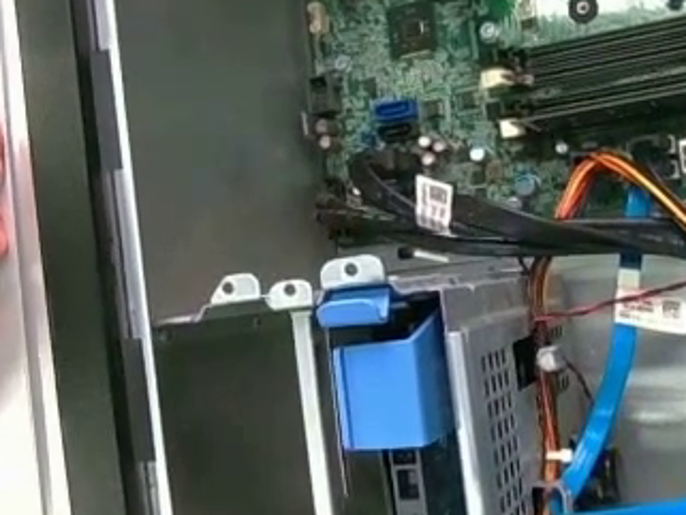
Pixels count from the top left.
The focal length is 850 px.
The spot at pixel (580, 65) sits 32.1 centimetres from the camera.
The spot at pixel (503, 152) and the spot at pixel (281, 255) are 9.8 centimetres apart.
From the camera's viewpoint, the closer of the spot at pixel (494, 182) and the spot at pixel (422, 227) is the spot at pixel (422, 227).
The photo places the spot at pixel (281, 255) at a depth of 33.0 centimetres.
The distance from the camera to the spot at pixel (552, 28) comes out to 33.2 centimetres.
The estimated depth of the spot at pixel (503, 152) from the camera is 34.1 centimetres.
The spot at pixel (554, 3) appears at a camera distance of 33.2 centimetres.
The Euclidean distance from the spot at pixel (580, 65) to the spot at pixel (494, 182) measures 5.8 centimetres.
